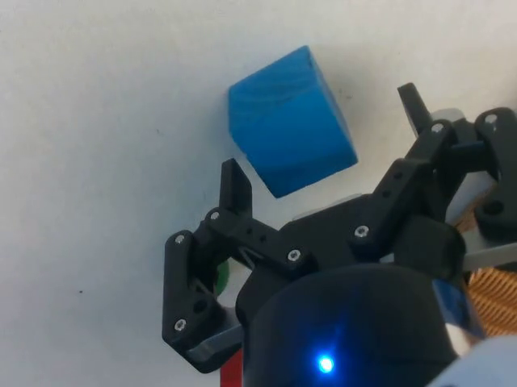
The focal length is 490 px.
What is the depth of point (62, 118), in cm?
28.0
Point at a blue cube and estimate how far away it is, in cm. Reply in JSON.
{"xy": [287, 125], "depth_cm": 23.0}
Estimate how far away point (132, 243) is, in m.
0.342
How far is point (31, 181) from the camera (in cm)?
30.5
